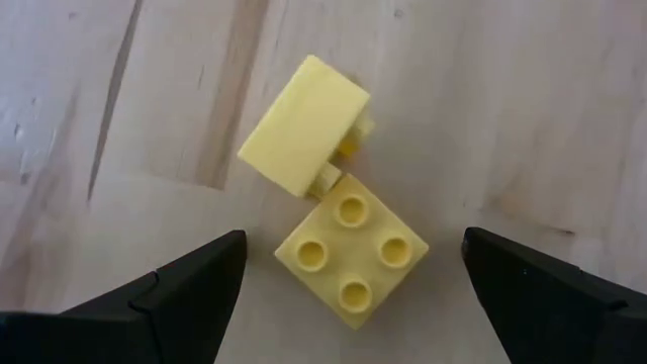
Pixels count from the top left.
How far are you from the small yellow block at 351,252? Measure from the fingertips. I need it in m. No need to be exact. 0.02 m
